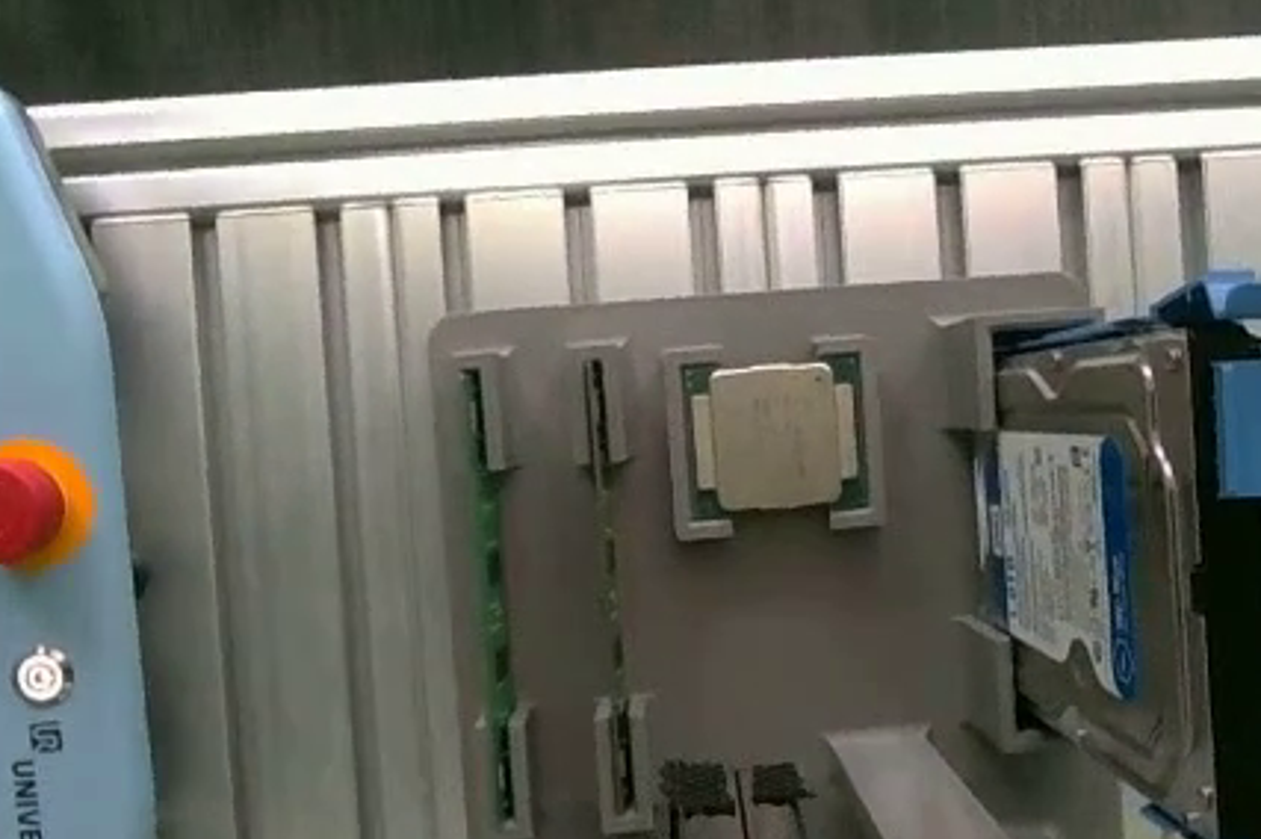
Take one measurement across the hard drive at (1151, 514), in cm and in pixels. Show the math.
Actual size ≈ 10.2 cm
Edge pixels: (1151, 323), (1151, 799)
Size in pixels = 799 − 323 = 476 px
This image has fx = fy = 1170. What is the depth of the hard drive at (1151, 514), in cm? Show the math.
Depth = focal length × actual size ÷ size in pixels = 1170 × 10.2 ÷ 476 = 25.1 cm
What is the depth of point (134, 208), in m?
0.368
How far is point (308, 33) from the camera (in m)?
1.203
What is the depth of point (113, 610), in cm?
33.5
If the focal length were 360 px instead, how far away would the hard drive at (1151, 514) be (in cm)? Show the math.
Depth = focal length × actual size ÷ size in pixels = 360 × 10.2 ÷ 476 = 7.7 cm
